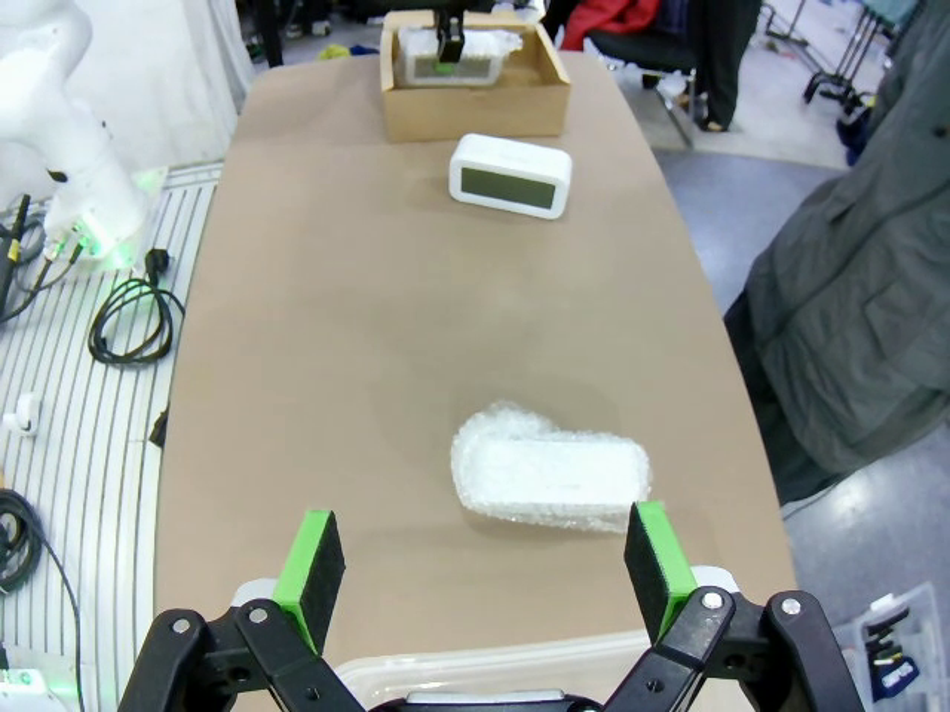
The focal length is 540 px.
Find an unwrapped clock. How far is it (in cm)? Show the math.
Pixel: (509, 174)
Edge pixels: (451, 163), (568, 187)
Size in pixels = √((568 − 451)² + (187 − 163)²) = 119 px
True size ≈ 13.5 cm
Depth = focal length × true size ÷ size in pixels = 540 × 13.5 ÷ 119 = 61.3 cm
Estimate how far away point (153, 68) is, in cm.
141.7
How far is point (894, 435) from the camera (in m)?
0.496
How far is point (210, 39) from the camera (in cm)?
153.5
